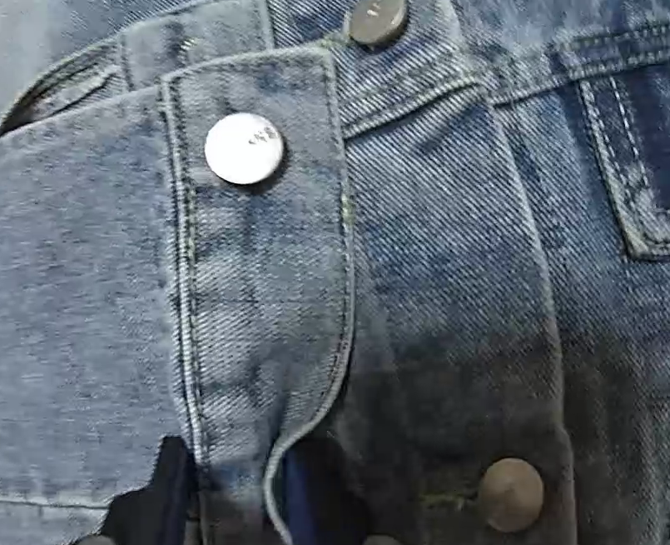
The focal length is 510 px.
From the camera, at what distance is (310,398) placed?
0.11 m

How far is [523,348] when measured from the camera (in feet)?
0.33

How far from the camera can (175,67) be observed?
0.384ft

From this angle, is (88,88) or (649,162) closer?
(649,162)

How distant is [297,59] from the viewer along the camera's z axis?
0.11 m

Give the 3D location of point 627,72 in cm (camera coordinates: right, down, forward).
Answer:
(6.6, -4.4, 9.3)

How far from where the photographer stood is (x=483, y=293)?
103mm

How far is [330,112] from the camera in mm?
110

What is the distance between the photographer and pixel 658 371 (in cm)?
9.3

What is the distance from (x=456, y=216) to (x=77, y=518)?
0.14 m

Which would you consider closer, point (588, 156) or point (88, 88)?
point (588, 156)

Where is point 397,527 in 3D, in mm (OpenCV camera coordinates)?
(17, 58, 108)

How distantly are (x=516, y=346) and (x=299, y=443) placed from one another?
0.05m

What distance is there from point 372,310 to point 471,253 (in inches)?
0.95

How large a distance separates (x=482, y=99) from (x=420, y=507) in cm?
8.9

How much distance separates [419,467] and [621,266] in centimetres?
6.2

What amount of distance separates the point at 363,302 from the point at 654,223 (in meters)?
0.07

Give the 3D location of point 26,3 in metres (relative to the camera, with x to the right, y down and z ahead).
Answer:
(-0.101, -0.098, 0.137)

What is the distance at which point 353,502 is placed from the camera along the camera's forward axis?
91 mm

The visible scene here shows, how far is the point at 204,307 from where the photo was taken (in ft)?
0.38
